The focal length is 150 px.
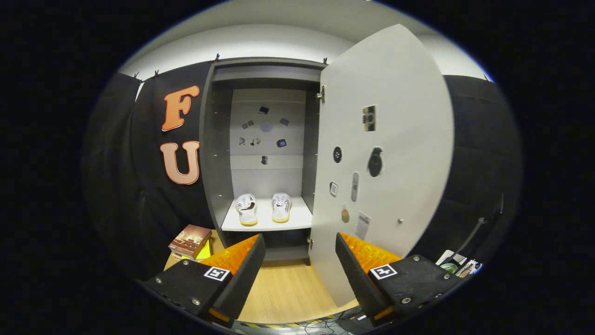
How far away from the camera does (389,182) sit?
0.587 ft

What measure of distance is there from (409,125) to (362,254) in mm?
164

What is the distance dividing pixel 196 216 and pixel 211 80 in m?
0.950

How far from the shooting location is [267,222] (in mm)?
514

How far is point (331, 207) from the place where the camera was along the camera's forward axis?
0.354m

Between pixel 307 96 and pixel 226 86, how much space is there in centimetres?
35.7

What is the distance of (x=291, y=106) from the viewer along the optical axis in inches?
25.39

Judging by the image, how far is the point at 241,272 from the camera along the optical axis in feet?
0.247

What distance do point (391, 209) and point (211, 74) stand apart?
0.546 meters

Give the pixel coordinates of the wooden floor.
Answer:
(283, 288)

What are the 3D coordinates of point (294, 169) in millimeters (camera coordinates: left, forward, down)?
(37, 733, -22)

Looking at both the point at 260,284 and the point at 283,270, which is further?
the point at 283,270

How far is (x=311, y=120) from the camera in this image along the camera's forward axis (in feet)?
1.842

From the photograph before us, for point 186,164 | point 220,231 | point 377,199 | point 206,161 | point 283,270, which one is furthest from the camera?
point 186,164

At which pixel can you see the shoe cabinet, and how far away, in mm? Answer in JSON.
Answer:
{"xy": [214, 153], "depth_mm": 444}

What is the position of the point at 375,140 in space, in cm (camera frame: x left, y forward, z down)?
(-10.8, 20.2, -5.5)

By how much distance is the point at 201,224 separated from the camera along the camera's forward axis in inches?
33.65

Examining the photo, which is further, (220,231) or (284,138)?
(284,138)

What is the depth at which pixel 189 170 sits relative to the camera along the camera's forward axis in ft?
2.368
